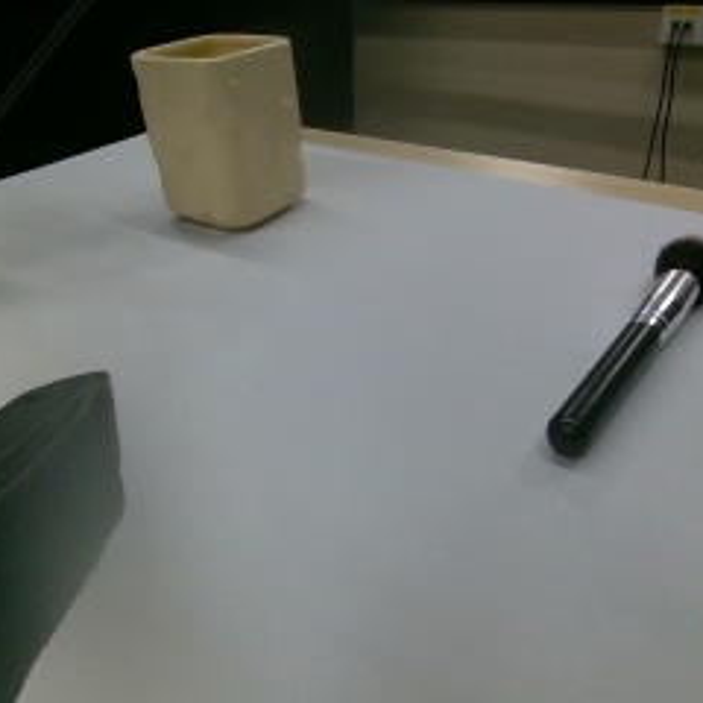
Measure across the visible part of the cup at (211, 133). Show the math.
Actual span ≈ 9.7 cm
Edge pixels: (152, 142), (300, 121)
Span in pixels = √((300 - 152)² + (142 - 121)²) = 149 px
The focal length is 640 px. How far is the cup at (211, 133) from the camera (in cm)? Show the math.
Distance = focal length × actual span / span in pixels = 640 × 9.7 / 149 = 41.7 cm
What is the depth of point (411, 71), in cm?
161.9
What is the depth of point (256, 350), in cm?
30.8
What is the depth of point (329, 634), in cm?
18.3
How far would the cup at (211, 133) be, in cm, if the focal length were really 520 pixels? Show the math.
Distance = focal length × actual span / span in pixels = 520 × 9.7 / 149 = 33.9 cm
